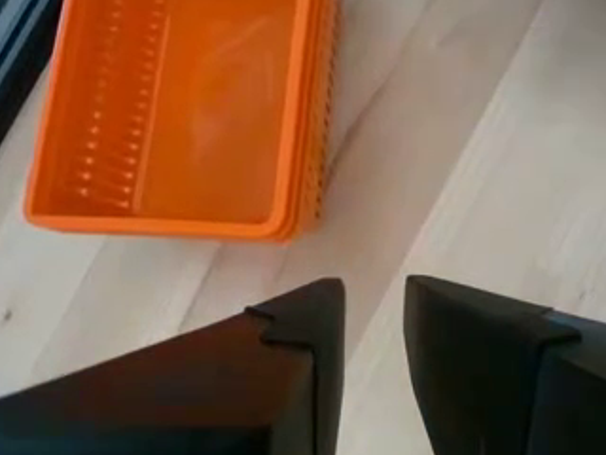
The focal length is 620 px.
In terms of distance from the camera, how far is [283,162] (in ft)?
0.735

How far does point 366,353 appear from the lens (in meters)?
0.256

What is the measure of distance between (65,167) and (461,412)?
0.232 metres

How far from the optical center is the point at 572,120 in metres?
0.250

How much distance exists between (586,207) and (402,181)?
75 millimetres

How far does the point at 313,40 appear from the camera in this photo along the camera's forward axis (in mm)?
239

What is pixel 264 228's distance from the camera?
221 millimetres

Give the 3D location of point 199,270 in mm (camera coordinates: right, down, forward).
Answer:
(-49, 20, 292)

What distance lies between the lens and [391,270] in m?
0.262

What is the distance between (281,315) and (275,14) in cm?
26.0

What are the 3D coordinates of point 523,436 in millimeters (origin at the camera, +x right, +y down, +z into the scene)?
(23, 22, 65)

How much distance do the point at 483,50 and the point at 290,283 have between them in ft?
0.443

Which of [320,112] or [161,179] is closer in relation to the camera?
[320,112]

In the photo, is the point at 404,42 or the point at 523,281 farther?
the point at 404,42

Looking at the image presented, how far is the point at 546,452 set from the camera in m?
0.060

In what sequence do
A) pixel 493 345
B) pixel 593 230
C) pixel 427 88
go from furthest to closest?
pixel 427 88
pixel 593 230
pixel 493 345

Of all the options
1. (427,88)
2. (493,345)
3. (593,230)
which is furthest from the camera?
(427,88)

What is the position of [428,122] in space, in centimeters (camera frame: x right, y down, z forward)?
(5.6, -4.7, 27.1)

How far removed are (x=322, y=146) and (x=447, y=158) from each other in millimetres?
54

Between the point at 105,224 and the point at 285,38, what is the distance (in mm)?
131

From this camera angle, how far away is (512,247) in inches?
9.71

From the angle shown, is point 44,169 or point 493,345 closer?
point 493,345

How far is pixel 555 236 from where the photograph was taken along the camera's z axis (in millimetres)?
242
